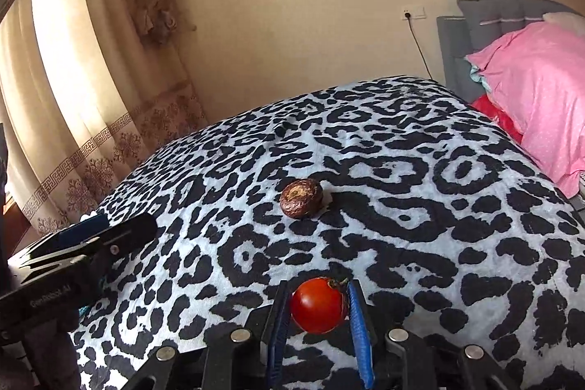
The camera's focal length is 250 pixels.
The span of the brown wrinkled fruit from edge to edge is 0.039m.
Given the spotted blanket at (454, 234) and the brown wrinkled fruit, the farther one from the lens is the brown wrinkled fruit.
The red tomato has a depth from the camera of 0.106m.
The distance separating the red tomato at (318, 303) and the brown wrinkled fruit at (300, 201) is roughly 0.123m.
